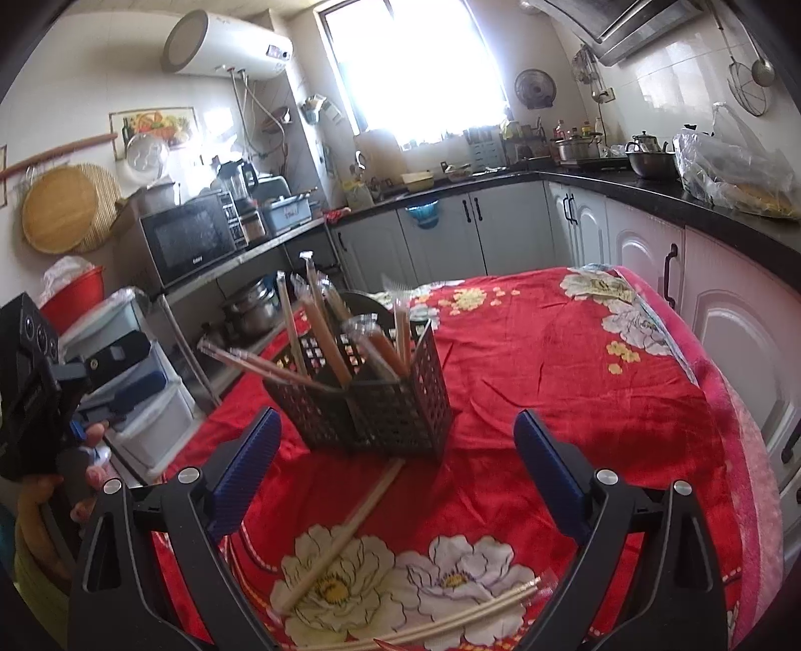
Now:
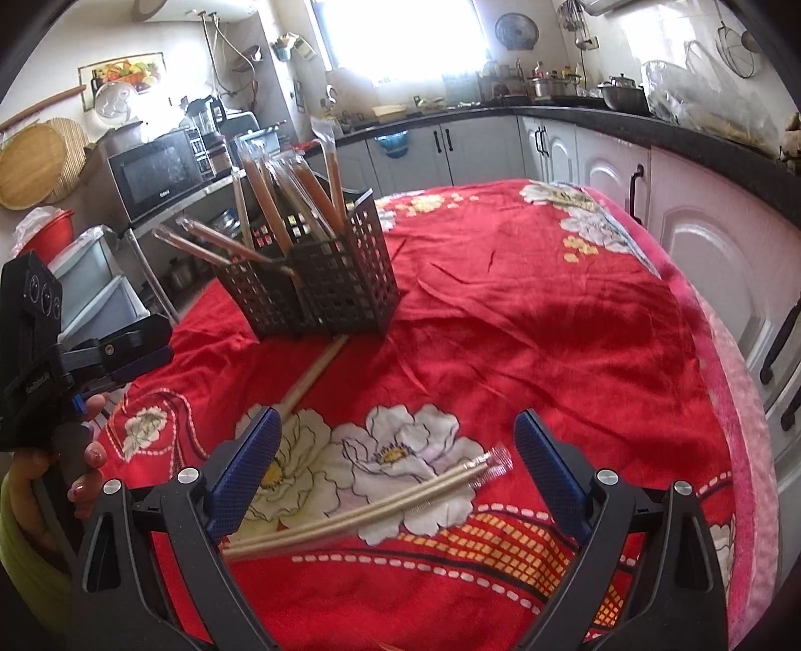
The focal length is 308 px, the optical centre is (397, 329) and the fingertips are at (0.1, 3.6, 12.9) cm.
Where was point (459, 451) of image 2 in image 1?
[513, 576]
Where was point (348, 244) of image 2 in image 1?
[412, 387]
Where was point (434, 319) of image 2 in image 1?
[490, 450]
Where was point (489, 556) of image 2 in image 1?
out of view
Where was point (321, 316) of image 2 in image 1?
[377, 439]
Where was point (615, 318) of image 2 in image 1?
[656, 439]
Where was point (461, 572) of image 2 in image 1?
out of view
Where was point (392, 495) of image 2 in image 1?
[454, 615]
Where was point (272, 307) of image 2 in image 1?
[325, 426]
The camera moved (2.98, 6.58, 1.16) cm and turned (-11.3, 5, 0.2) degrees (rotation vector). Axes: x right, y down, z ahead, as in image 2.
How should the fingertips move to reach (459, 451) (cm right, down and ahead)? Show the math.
Match in image 1: (513, 576)
Lens distortion: too large to triangulate
Depth by eye ≈ 18.4 cm
Right of the camera ≈ 4.0 cm
Down from the camera ≈ 7.8 cm
Offset = (right, down, depth) - fingertips = (4.0, 7.8, 18.4) - (0.1, 3.6, 12.9) = (3.9, 4.2, 5.5) cm
If I closed now, would that point be between the fingertips? no
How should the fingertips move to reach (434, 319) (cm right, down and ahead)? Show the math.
Match in image 1: (490, 450)
Lens distortion: too large to triangulate
Depth by eye ≈ 27.1 cm
Right of the camera = (x - centre x) * depth / focal length = (434 - 397) * 27.1 / 308 = 3.3 cm
Down from the camera = (y - centre y) * depth / focal length = (319 - 329) * 27.1 / 308 = -0.9 cm
Offset = (right, down, depth) - fingertips = (3.3, -0.9, 27.1) - (0.1, 3.6, 12.9) = (3.2, -4.5, 14.2) cm
If I closed now, would that point be between the fingertips? no
